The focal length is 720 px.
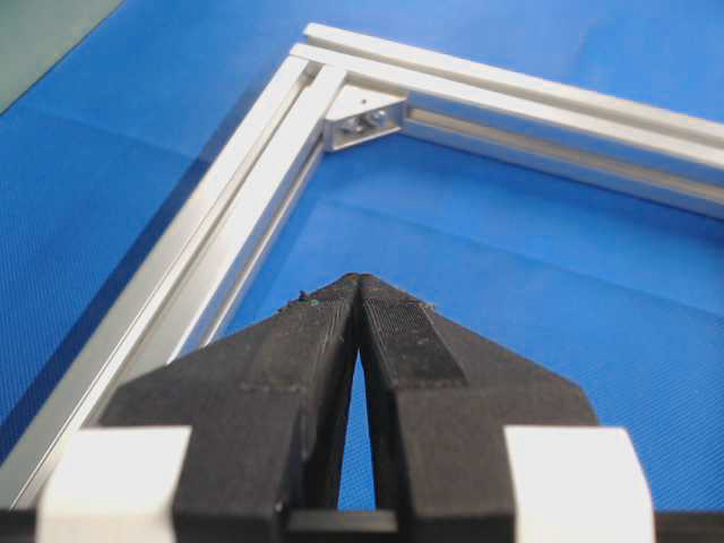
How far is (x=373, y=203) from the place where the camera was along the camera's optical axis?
1.024 feet

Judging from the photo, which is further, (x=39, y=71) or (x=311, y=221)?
(x=39, y=71)

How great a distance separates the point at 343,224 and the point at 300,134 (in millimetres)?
42

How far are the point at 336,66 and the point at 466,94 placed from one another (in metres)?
0.061

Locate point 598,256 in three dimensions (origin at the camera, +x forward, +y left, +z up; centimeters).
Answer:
(29.9, -10.4, 0.4)

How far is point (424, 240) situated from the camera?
299 millimetres

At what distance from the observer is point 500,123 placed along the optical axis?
1.057 feet

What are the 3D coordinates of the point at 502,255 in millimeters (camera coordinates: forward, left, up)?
(296, -63, 5)

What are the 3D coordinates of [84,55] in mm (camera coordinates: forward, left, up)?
(373, 137, 110)

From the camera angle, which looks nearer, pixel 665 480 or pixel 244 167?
pixel 665 480

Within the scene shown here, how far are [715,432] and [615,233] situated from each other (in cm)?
9.4

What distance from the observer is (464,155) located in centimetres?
33.5

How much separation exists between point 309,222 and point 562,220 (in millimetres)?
109

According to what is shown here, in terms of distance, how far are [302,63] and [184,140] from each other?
6.5 cm

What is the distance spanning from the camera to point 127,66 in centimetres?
36.8

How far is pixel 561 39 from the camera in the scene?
1.328 ft

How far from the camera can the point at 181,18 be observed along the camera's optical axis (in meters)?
0.400

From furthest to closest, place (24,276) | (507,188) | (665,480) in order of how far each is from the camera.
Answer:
1. (507,188)
2. (24,276)
3. (665,480)

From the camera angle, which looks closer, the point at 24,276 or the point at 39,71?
the point at 24,276

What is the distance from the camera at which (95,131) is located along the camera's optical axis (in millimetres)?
334

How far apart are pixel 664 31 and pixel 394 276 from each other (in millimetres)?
254

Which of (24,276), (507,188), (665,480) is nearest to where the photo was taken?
(665,480)

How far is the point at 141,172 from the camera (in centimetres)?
31.7
